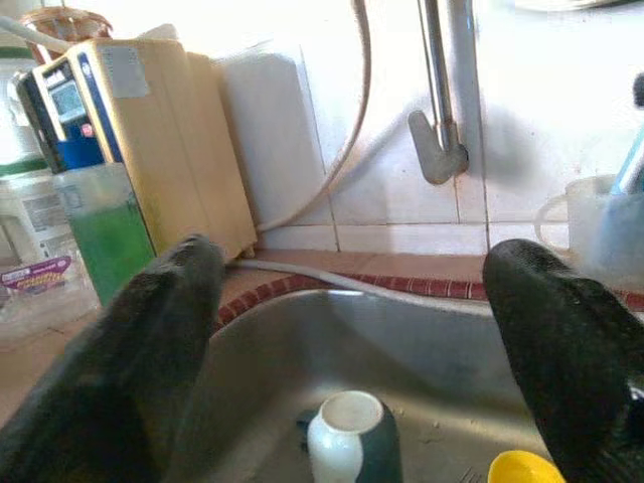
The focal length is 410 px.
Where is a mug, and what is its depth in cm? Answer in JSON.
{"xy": [354, 447], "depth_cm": 31.5}
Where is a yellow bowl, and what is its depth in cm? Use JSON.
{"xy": [513, 467], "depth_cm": 30.5}
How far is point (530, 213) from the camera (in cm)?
39.9
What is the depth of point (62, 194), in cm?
35.5
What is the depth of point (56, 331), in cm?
46.5
